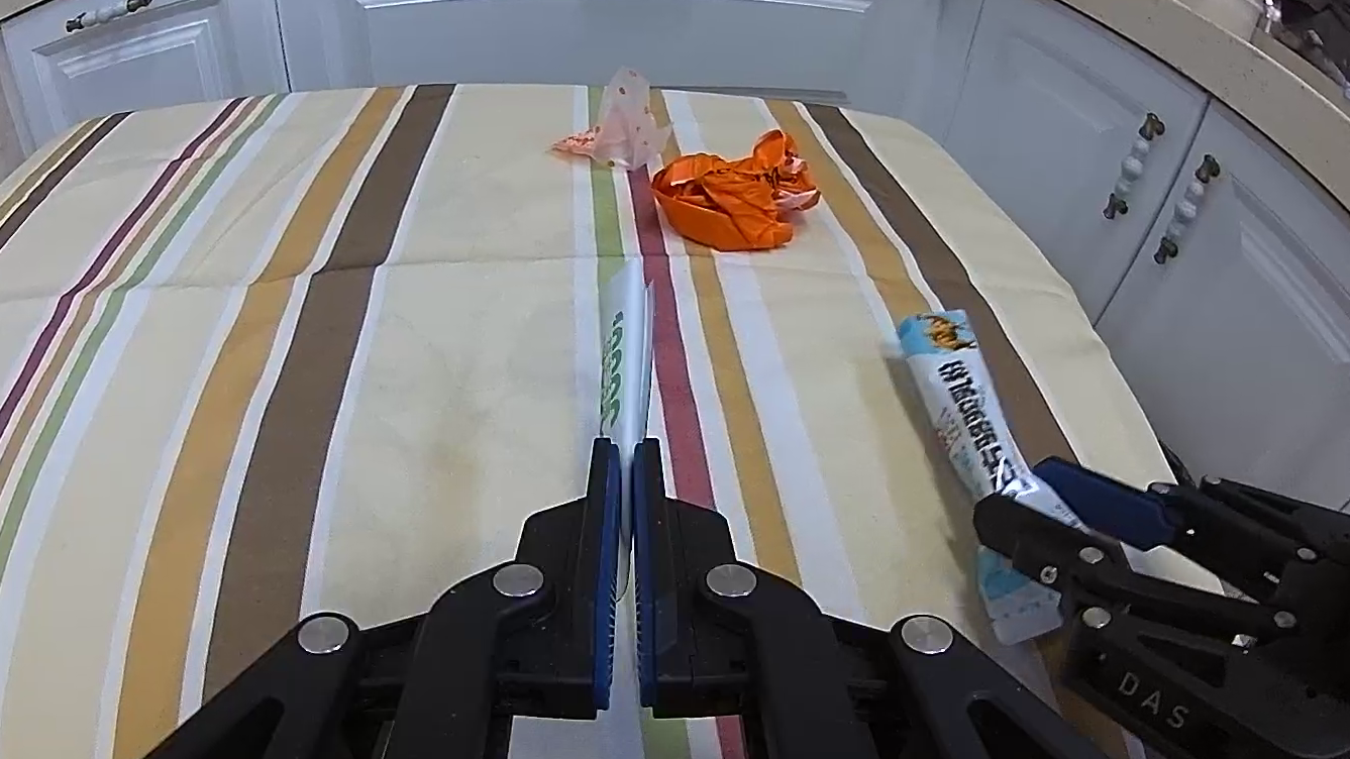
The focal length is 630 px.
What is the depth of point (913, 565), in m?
0.173
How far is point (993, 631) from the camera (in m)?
0.152
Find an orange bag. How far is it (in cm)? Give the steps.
Pixel: (718, 202)
Opposite edges: (726, 159), (751, 249)
Span in pixels = √((751 − 726)² + (249 − 159)²) = 93 px
True span ≈ 4.3 cm
Depth = focal length × true span ÷ span in pixels = 630 × 4.3 ÷ 93 = 29.1 cm
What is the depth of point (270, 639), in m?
0.139
